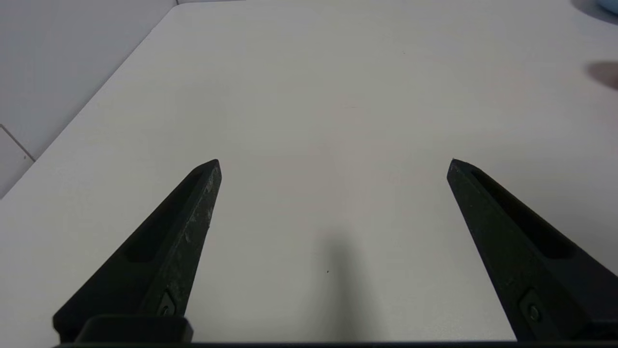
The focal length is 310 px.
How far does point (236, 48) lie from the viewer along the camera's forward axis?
47.3 centimetres

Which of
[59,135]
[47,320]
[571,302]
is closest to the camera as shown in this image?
[571,302]

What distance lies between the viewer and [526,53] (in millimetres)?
418

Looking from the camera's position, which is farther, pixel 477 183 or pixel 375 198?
pixel 375 198

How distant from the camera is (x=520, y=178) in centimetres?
27.9

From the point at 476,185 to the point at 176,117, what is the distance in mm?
344

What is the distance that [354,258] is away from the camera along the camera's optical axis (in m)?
0.242

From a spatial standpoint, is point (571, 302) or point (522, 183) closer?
point (571, 302)

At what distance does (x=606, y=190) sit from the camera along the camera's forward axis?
264 mm

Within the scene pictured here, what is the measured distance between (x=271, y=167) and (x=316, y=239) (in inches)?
3.53

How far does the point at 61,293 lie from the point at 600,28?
72.3 cm

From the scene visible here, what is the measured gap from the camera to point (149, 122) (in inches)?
14.30

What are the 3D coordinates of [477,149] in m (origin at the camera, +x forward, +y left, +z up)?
(0.307, -0.168, 0.027)

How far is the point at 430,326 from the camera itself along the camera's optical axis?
0.208 meters

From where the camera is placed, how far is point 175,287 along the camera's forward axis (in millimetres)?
80

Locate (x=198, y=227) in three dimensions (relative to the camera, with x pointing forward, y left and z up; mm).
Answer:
(98, 34, -16)

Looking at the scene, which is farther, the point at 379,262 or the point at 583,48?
the point at 583,48

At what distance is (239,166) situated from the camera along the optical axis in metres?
0.311

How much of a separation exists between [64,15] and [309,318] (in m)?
0.441

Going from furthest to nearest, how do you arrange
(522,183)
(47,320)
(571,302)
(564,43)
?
(564,43)
(522,183)
(47,320)
(571,302)

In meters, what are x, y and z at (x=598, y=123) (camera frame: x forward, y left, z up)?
(0.319, -0.301, 0.054)

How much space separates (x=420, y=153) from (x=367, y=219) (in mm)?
95

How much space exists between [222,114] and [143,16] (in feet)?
0.971
